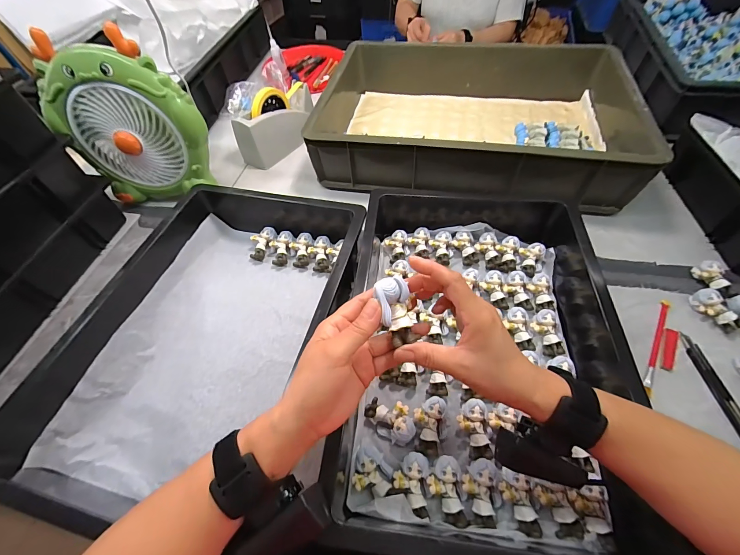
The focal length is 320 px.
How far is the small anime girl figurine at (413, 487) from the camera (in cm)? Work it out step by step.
Opposite edges: (416, 451), (415, 516)
Real size across the view ~ 7.1 cm
Size in the image = sqrt((416 - 415)**2 + (516 - 451)**2) = 65 px
Depth = focal length * real size / size in the image = 320 * 7.1 / 65 = 35.0 cm
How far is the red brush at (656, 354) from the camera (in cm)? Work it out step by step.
Opposite edges: (666, 301), (646, 393)
Real size across the view ~ 13.5 cm
Size in the image = sqrt((666 - 646)**2 + (393 - 301)**2) = 94 px
Depth = focal length * real size / size in the image = 320 * 13.5 / 94 = 46.0 cm
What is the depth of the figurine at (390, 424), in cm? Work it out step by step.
Opposite edges: (365, 417), (412, 417)
Real size across the view ~ 5.8 cm
Size in the image = 412 - 365 = 47 px
Depth = focal length * real size / size in the image = 320 * 5.8 / 47 = 39.5 cm
